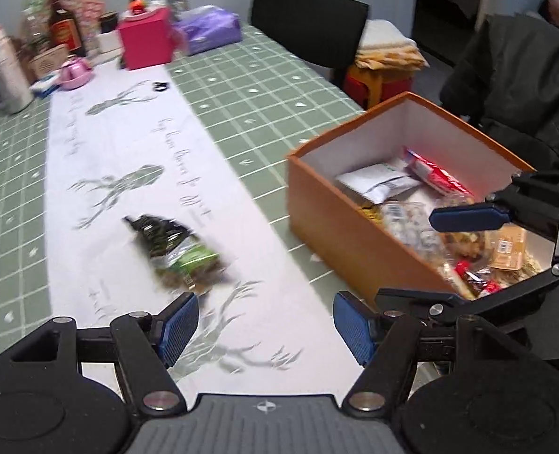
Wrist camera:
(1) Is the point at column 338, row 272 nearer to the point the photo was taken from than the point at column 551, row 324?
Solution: No
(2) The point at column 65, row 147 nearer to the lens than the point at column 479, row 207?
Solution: No
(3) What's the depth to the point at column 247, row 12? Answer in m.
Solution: 1.019 metres
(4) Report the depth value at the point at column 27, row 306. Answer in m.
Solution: 0.354 metres
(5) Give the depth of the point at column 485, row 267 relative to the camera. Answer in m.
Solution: 0.344 metres
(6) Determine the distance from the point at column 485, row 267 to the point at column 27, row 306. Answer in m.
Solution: 0.554 metres
